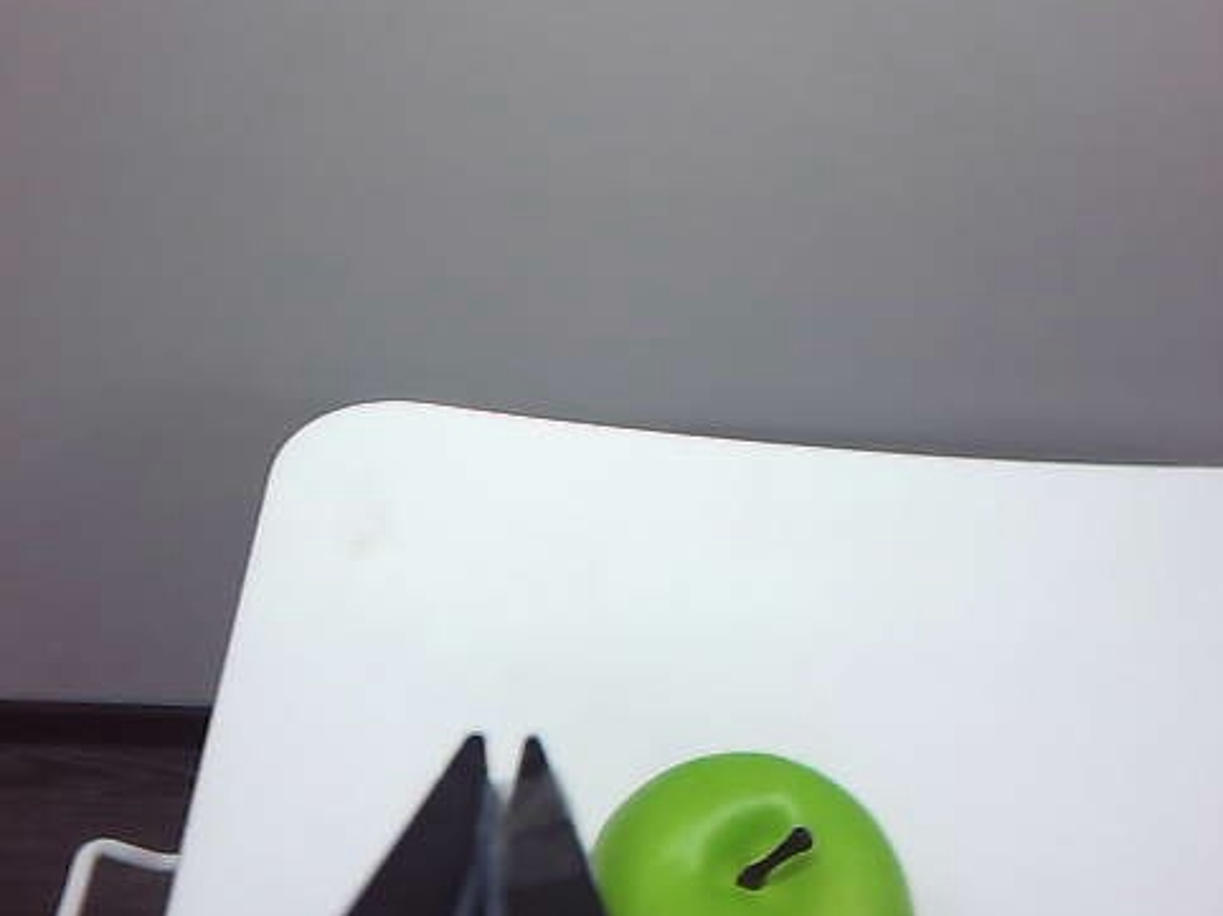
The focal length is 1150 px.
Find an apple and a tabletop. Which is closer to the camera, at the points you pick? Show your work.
Apple: at (754, 853), depth ≈ 26.9 cm
Tabletop: at (843, 574), depth ≈ 44.3 cm
Comparison: 26.9 < 44.3
Closer: apple
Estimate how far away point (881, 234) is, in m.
0.837
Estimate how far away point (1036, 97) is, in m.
0.782
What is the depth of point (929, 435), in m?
0.951
